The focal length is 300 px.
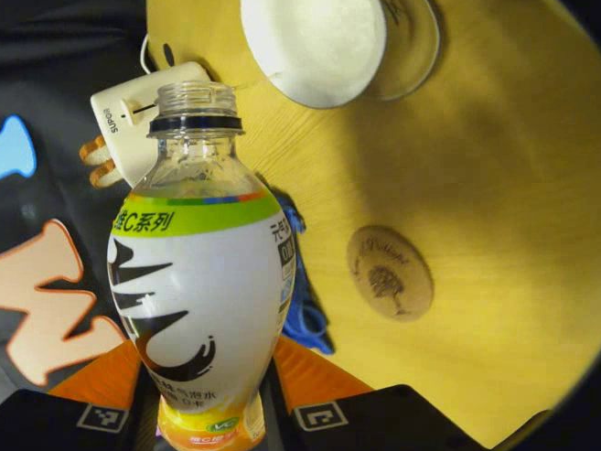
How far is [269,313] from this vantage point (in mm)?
89

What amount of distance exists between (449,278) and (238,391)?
17.5cm

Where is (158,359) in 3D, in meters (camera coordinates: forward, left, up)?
(0.079, 0.042, -0.052)

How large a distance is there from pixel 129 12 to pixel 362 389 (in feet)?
3.25

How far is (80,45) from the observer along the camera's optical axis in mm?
463

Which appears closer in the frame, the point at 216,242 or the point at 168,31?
the point at 216,242

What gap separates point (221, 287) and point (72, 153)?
2.294 feet

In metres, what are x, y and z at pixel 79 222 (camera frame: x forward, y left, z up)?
(0.534, 0.503, 0.001)

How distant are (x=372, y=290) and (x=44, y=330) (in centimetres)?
72.7

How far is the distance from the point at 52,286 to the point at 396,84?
2.482 ft

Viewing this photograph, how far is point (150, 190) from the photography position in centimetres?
7.8

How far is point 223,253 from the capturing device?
0.08 metres

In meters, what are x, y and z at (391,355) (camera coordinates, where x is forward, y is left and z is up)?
(0.317, -0.124, -0.176)

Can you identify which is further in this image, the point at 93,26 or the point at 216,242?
the point at 93,26

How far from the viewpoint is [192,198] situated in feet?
0.26

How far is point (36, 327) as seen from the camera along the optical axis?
1.485 feet

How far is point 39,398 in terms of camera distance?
0.158ft

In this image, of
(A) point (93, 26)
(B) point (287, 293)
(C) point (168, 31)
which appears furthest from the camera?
(A) point (93, 26)

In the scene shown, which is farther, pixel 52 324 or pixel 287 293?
pixel 52 324

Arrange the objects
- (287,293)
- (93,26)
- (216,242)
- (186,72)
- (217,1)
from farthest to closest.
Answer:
(93,26)
(186,72)
(217,1)
(287,293)
(216,242)

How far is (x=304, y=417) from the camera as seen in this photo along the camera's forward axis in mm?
72

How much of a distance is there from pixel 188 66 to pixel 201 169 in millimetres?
371

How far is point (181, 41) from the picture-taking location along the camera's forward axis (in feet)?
1.24
